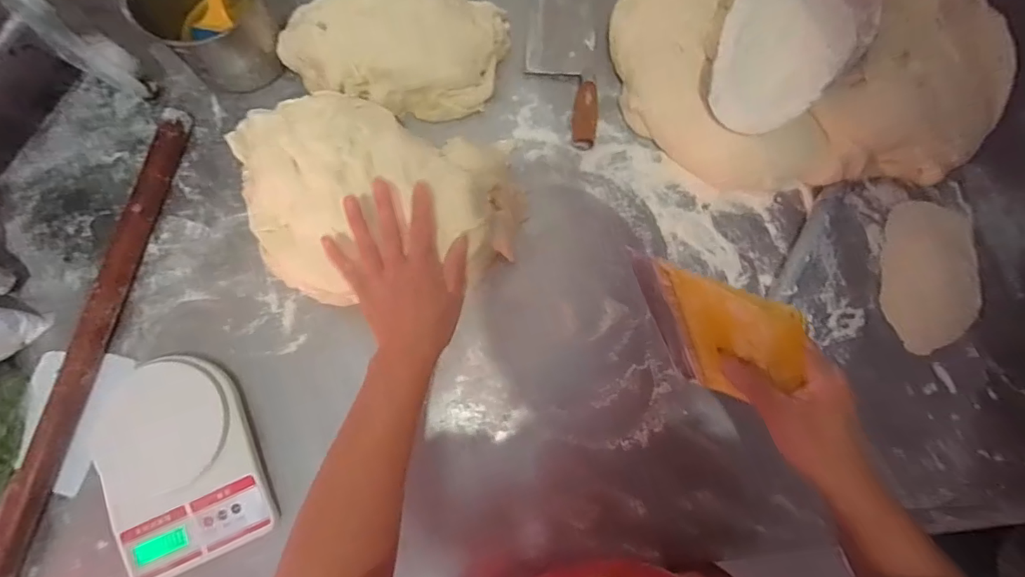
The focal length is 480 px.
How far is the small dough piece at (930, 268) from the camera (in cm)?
58.7
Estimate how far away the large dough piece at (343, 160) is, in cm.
54.0
